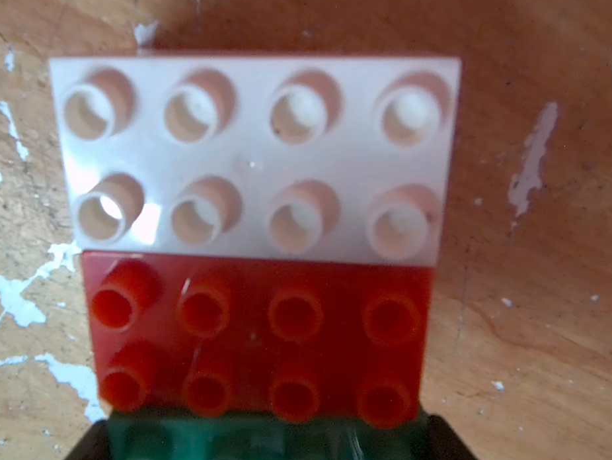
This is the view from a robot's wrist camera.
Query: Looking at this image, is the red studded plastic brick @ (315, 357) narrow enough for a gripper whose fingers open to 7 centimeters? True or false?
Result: true
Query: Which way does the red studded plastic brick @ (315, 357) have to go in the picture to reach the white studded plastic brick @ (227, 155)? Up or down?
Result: up
